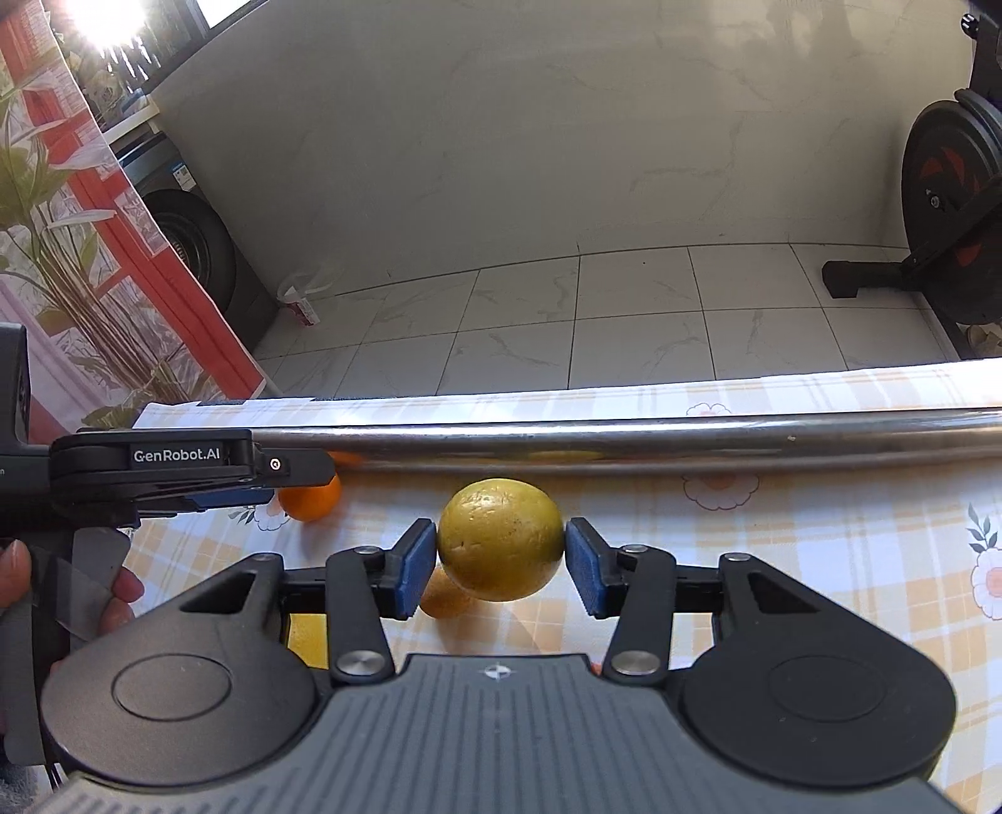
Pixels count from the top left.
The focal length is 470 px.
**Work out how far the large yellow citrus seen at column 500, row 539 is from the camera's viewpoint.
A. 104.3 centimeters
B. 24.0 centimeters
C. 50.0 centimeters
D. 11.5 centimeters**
D

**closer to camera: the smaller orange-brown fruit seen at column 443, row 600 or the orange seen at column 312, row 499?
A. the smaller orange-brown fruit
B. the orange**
A

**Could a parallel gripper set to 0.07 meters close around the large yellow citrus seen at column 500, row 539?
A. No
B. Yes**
B

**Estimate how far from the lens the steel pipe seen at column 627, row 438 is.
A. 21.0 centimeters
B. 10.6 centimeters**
A

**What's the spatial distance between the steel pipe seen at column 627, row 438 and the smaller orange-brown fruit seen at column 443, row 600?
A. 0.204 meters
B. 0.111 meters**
B

